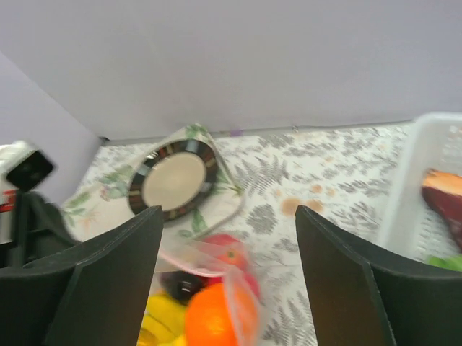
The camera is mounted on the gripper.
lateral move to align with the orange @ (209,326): left by 0.7 in
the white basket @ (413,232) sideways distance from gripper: right by 10.8 in
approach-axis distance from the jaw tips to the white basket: 5.0 in
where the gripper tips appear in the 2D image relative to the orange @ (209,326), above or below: above
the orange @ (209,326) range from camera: 10.1 in
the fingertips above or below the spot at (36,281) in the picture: above
